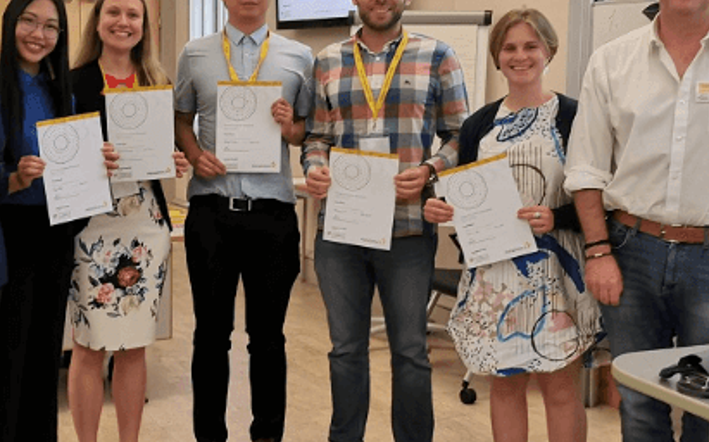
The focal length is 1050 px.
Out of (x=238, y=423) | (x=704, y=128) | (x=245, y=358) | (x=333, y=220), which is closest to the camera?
(x=704, y=128)

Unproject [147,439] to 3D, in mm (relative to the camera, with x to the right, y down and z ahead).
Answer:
(-763, 806, 3823)

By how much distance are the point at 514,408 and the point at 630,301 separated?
549 mm

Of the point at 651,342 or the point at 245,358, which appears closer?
the point at 651,342

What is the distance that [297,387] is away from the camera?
459cm

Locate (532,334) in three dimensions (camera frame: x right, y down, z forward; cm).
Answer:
(48, 31, 291)

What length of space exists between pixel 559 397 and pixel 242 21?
1432mm

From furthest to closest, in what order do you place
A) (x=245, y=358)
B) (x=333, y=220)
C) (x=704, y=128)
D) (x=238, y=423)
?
(x=245, y=358) > (x=238, y=423) > (x=333, y=220) > (x=704, y=128)

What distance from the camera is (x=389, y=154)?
118 inches

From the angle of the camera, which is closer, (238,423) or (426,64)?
(426,64)

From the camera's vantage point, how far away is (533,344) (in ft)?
9.56

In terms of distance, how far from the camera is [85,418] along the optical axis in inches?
124

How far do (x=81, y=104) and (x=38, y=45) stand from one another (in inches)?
10.8

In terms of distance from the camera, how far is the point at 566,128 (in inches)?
115

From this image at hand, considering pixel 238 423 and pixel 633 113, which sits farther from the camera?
pixel 238 423

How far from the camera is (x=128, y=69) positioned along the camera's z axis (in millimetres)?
3058

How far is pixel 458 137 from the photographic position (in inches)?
121

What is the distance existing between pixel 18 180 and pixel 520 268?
1379mm

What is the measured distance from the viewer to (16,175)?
2715mm

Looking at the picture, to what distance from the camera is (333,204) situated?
10.1ft

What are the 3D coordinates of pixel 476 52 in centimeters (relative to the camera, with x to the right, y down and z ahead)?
(62, -86, 541)

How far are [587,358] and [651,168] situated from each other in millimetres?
661

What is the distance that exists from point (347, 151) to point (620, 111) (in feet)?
2.50
